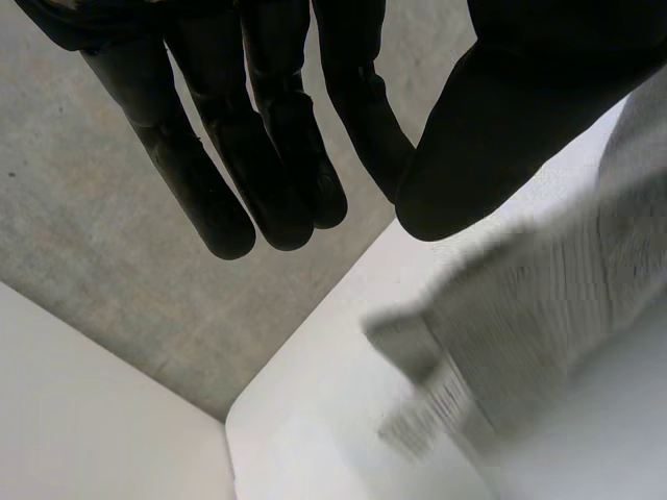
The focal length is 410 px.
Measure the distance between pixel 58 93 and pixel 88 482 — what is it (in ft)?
1.56

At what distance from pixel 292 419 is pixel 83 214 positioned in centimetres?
41.2

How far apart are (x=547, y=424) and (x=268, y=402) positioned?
0.42m

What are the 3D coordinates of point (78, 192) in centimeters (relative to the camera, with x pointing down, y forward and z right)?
(-8.6, 57.1, -36.0)

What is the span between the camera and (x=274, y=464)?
0.51 meters

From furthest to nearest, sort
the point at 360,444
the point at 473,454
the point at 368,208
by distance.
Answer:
the point at 368,208 > the point at 360,444 > the point at 473,454

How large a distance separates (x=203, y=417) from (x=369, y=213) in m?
0.44

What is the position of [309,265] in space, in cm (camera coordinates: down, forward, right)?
(2.0, 71.6, -4.5)

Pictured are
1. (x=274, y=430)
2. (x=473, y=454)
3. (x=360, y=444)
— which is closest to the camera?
(x=473, y=454)

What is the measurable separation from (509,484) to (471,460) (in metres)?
0.04

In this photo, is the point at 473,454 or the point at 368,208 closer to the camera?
the point at 473,454

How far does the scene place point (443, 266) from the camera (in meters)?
0.55

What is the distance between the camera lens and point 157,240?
62.1 centimetres

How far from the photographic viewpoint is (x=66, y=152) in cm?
55.6

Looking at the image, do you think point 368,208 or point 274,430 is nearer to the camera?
point 274,430

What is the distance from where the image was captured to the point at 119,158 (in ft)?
1.91

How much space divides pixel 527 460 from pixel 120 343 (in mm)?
574

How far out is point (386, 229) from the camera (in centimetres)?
75.1

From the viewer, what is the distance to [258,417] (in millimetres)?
614

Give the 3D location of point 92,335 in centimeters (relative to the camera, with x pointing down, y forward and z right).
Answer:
(12.4, 61.1, -36.4)

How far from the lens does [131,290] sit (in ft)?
2.03

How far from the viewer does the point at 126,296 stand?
24.37 inches
